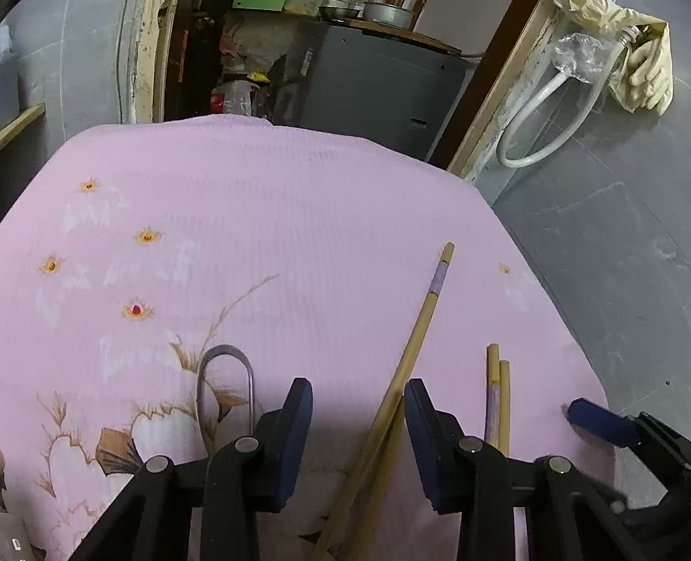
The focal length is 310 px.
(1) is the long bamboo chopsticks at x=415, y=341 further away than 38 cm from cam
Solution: No.
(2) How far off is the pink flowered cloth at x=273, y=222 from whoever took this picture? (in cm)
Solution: Approximately 18.3 cm.
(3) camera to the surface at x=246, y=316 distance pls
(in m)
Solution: Approximately 0.140 m.
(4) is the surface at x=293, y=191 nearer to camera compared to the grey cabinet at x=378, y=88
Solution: Yes.
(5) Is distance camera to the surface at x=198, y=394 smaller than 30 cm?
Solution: Yes.
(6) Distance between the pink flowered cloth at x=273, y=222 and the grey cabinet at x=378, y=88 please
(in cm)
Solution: Approximately 83.4 cm.
